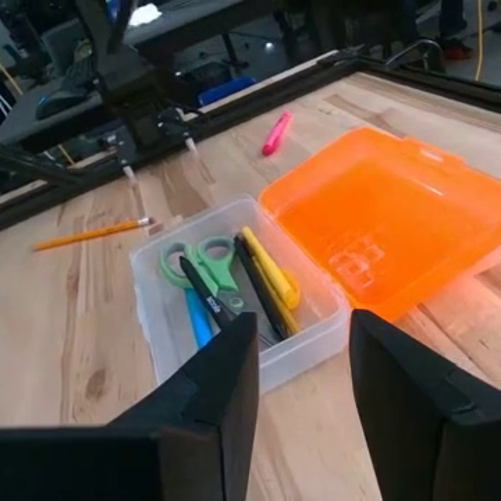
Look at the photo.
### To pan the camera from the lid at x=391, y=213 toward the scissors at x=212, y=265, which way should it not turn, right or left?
right

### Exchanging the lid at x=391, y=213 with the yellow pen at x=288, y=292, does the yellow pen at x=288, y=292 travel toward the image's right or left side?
right

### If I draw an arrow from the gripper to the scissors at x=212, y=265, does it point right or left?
left

